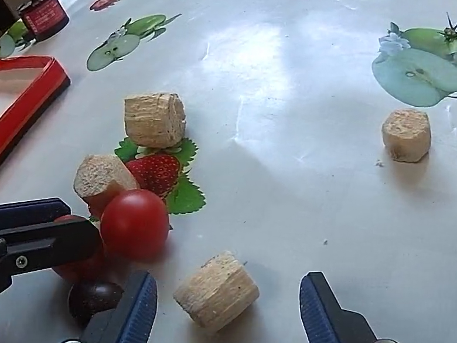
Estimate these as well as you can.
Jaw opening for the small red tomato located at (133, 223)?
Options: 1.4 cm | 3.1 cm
3.1 cm

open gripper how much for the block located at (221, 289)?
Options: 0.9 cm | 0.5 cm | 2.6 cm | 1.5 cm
2.6 cm

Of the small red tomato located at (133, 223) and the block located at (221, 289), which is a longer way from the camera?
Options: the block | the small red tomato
the small red tomato

